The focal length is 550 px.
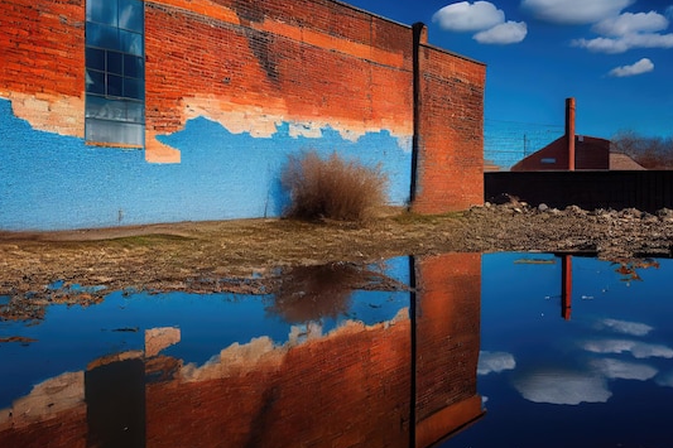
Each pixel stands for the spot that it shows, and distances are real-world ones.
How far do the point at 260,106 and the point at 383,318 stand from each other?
8.05 meters

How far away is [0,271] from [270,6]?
7.81 meters

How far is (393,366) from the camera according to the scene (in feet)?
10.5

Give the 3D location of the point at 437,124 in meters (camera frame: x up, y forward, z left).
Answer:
(2.88, 15.93, -2.92)

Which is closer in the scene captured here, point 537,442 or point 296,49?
point 537,442

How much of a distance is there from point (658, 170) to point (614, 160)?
73.4 feet

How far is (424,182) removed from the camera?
51.3 ft

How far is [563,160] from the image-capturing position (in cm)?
3507

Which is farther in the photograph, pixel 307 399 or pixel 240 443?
pixel 307 399

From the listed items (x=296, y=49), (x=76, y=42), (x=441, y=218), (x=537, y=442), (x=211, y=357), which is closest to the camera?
(x=537, y=442)

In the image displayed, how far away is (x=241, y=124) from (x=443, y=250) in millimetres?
4968

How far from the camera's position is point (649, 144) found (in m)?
50.5

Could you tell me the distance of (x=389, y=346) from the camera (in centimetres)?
353

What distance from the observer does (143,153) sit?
31.2ft

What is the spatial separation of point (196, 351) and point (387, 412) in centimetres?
131

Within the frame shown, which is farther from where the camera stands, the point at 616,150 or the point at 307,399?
the point at 616,150

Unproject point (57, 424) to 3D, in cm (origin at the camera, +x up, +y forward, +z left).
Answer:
(-87, 237, 120)

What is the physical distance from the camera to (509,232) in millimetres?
11647

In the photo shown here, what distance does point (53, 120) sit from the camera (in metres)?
8.36

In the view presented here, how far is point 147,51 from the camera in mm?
9460

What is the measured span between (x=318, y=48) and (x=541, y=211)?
896 centimetres

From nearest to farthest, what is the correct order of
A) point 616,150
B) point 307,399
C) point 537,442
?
point 537,442 → point 307,399 → point 616,150

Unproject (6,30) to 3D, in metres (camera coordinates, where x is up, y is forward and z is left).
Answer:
(2.75, 7.82, 4.70)
